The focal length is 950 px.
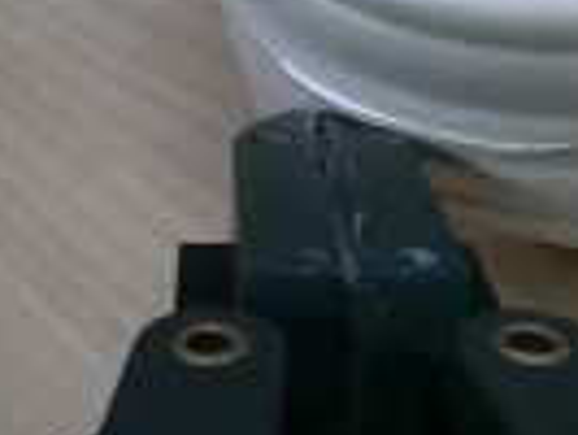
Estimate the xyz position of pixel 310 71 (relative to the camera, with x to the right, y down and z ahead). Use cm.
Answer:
(0.2, -1.5, 9.9)

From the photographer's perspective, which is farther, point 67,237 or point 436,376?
point 67,237

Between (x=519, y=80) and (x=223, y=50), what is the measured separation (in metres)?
0.088

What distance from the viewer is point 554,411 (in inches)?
2.63

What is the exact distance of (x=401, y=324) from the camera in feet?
0.255

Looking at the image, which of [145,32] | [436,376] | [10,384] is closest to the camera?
[436,376]

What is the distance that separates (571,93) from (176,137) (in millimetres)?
88

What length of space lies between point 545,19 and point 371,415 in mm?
38

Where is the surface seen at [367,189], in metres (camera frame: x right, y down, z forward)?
(0.007, -0.003, 0.088)

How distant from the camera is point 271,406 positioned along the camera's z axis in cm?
6.6

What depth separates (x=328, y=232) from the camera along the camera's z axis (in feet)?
0.272

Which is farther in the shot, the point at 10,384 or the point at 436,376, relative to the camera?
the point at 10,384

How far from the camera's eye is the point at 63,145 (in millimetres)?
169

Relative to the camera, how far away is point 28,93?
0.572 ft

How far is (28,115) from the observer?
0.173 metres

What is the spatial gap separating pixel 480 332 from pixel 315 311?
1.3 cm

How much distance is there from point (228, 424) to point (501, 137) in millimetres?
45

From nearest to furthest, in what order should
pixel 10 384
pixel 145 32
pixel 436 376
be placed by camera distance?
pixel 436 376
pixel 10 384
pixel 145 32

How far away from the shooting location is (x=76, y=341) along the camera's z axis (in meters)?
0.154

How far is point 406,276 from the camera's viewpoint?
0.251ft

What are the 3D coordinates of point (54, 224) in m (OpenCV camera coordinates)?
(-0.041, 0.001, 0.163)

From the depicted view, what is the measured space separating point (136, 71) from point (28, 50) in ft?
0.079
